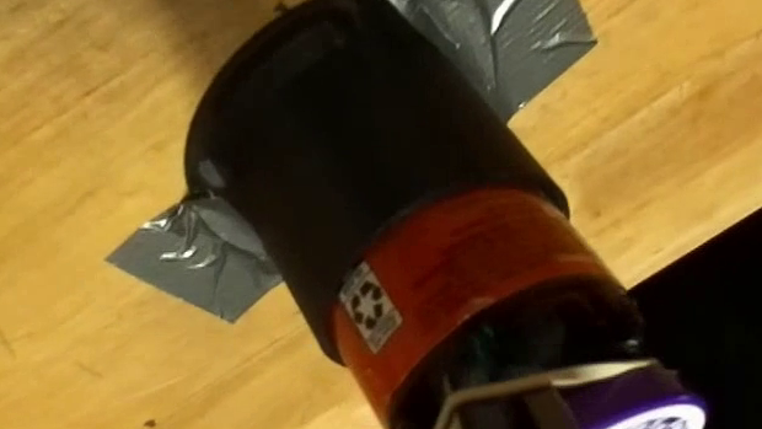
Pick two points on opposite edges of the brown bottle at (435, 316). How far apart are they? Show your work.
Actual size ≈ 6.9 cm
Edge pixels: (338, 352), (595, 257)
Size in pixels = √((595 − 338)² + (352 − 257)²) = 274 px
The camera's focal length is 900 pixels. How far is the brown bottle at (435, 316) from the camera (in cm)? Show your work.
Depth = focal length × actual size / size in pixels = 900 × 6.9 / 274 = 22.7 cm
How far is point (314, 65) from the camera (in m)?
0.247
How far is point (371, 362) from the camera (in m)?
0.224
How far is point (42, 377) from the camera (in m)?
0.323
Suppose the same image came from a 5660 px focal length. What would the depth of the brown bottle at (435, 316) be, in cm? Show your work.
Depth = focal length × actual size / size in pixels = 5660 × 6.9 / 274 = 142.5 cm
